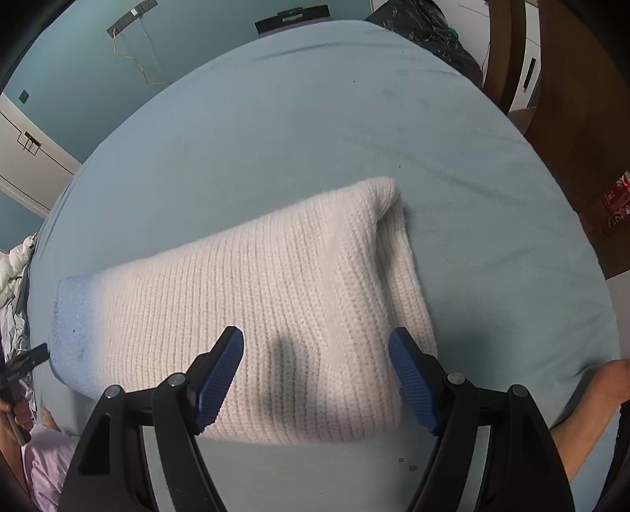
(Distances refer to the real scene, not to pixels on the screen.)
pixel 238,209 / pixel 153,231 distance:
11.6cm
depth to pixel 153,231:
22.1cm
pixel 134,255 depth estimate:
22.0cm
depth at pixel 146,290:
15.8cm
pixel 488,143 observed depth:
16.0cm
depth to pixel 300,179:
18.6cm
